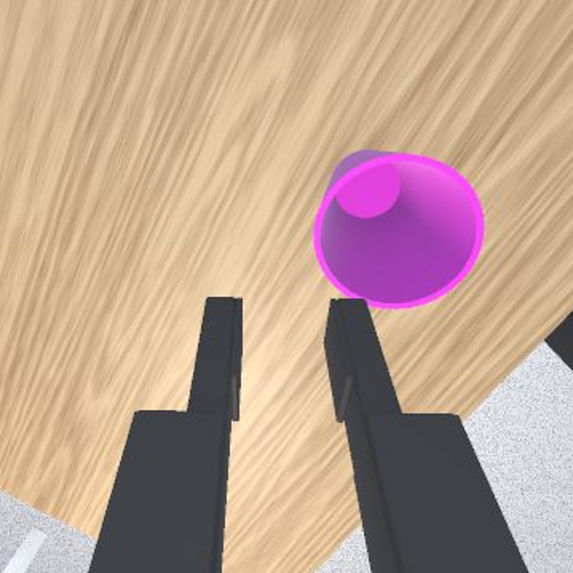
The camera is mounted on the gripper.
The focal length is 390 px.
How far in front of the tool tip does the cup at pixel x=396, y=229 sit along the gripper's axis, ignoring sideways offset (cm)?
About 10 cm along the axis.
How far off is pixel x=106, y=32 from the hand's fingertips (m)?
I'd put it at 0.23 m.
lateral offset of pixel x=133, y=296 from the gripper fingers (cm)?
Should be 11 cm left.
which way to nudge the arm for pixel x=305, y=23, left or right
The answer is right.
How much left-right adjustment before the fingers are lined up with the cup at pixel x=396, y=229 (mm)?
Something like 75 mm right.
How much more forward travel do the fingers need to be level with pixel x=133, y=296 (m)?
Approximately 0.14 m.
